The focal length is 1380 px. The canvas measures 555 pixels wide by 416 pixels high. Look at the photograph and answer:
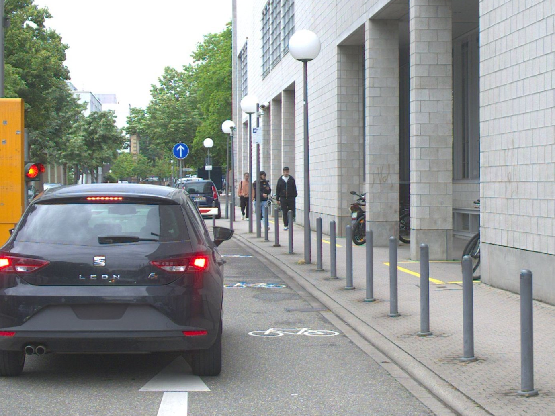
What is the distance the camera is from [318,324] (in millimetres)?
14510

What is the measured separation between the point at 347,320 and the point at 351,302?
1.59 metres

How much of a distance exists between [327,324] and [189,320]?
16.7 feet

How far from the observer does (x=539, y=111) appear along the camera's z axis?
52.7ft

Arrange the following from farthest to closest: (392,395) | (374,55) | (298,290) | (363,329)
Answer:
(374,55) > (298,290) > (363,329) > (392,395)

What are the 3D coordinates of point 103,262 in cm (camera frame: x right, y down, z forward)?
(-120, 37, 954)

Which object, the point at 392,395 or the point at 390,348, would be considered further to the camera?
the point at 390,348

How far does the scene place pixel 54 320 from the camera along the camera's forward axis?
31.2 feet

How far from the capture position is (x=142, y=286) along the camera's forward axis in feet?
31.3

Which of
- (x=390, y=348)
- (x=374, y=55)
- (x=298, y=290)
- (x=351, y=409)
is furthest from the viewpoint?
(x=374, y=55)

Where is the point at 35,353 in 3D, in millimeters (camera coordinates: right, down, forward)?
(-1675, 999, 9544)

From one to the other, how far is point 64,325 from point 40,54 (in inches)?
1954

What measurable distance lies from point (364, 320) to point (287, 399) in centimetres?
516

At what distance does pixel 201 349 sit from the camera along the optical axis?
964cm

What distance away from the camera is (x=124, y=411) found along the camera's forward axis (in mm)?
8921

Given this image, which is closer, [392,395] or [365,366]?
[392,395]

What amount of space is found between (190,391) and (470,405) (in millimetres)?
2020

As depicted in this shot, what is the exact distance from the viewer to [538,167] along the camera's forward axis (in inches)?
631

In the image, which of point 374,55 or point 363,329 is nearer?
point 363,329

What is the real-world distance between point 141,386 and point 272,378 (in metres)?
1.05

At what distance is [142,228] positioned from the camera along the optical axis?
9668 mm

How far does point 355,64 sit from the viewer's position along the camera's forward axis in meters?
34.1

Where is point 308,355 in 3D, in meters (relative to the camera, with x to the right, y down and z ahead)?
(0.26, 1.26, 11.81)
